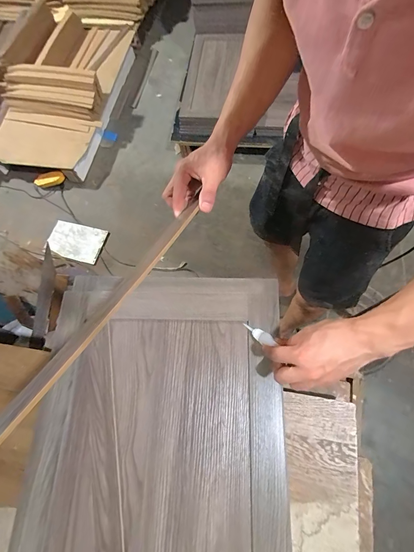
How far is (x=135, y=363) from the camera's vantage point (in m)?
0.460

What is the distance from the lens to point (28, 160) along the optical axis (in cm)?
156.1

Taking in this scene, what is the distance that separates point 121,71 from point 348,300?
2.022 m

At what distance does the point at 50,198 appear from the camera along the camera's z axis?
5.291 ft

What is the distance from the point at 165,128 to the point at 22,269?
1257mm

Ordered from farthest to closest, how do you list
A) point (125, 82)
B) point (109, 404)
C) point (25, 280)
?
point (125, 82), point (25, 280), point (109, 404)

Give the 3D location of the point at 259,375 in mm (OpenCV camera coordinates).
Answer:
(83, 158, 438)

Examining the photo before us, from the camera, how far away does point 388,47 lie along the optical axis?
0.691 ft

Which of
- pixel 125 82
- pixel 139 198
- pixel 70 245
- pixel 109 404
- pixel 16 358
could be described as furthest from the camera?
pixel 125 82

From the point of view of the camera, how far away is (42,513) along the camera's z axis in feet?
1.306

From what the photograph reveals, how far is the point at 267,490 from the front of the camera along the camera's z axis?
38.6 cm

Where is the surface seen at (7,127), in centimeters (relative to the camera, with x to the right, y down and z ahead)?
(-119.7, -89.3, 165.8)

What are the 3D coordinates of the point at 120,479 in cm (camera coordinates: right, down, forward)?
(-12.8, 29.9, 40.7)

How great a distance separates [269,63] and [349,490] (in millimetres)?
685

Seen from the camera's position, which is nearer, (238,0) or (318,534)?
(318,534)

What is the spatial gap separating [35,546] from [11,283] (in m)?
0.851

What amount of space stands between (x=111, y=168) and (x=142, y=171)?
188 mm

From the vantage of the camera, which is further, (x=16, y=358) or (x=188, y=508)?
(x=16, y=358)

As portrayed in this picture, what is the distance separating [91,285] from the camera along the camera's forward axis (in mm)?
523

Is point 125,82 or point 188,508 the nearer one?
point 188,508

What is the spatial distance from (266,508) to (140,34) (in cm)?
266.8

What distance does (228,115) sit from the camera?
0.413 metres

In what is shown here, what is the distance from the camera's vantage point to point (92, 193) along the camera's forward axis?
62.62 inches
